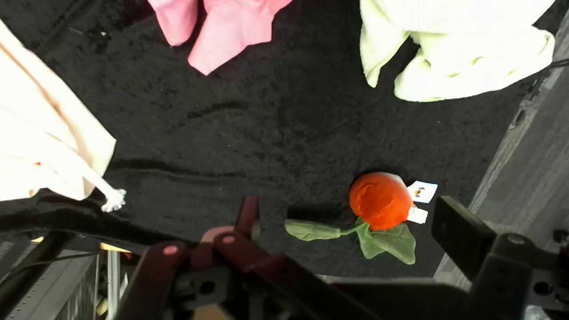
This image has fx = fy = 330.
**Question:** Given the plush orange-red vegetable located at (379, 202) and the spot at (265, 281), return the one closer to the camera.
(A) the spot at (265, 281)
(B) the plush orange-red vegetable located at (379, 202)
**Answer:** (A) the spot at (265, 281)

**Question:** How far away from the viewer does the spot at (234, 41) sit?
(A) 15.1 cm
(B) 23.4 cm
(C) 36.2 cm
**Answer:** (C) 36.2 cm

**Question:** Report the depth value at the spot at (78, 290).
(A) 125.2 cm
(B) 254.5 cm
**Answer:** (A) 125.2 cm

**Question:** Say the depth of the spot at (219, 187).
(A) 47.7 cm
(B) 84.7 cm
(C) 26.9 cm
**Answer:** (A) 47.7 cm

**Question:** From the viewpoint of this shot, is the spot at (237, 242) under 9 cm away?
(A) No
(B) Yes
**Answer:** (A) No

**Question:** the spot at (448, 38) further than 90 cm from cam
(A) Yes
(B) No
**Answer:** (B) No

